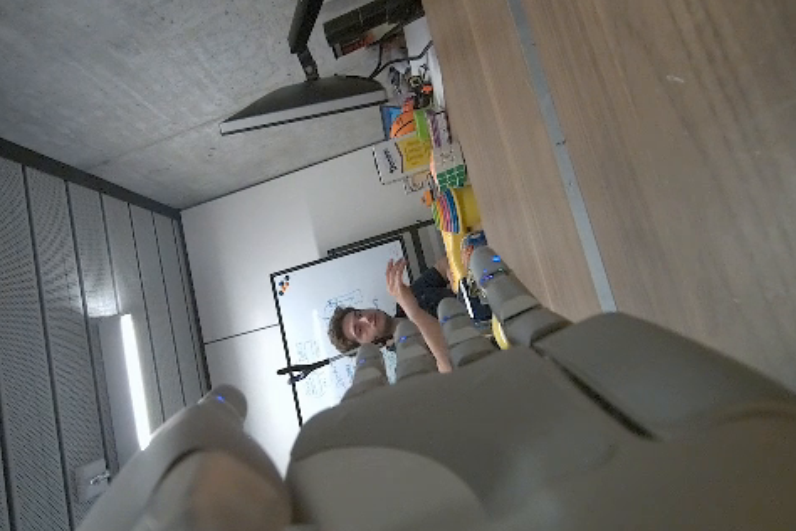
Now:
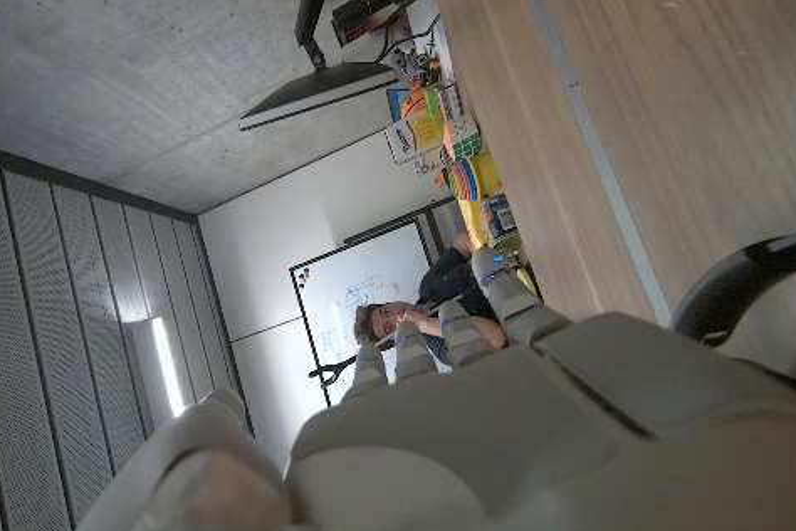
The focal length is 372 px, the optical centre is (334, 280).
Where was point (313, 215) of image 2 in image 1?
[298, 223]
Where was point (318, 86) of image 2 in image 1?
[308, 97]
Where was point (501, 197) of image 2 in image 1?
[481, 233]
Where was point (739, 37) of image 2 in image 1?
[757, 134]
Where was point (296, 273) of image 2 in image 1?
[276, 279]
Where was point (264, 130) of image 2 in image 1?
[253, 134]
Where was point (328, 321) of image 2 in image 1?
[305, 331]
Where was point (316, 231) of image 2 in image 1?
[301, 238]
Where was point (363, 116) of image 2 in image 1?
[355, 129]
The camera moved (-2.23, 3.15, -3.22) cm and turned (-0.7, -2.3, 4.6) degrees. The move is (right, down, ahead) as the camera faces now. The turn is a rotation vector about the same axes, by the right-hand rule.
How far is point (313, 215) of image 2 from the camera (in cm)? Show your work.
Same point in image 1: (298, 223)
Lens distortion: small
Corrected for the turn = (298, 223) rotated by (0.7, 2.3, -4.6) degrees = (308, 221)
Shift in y = 221 - 215 = 6 px, too small to triangulate
Depth by eye ≈ 240.2 cm
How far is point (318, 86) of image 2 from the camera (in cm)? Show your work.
Same point in image 1: (308, 97)
Lens distortion: small, but non-square pixels can throw off triangulation
Depth by eye ≈ 84.3 cm
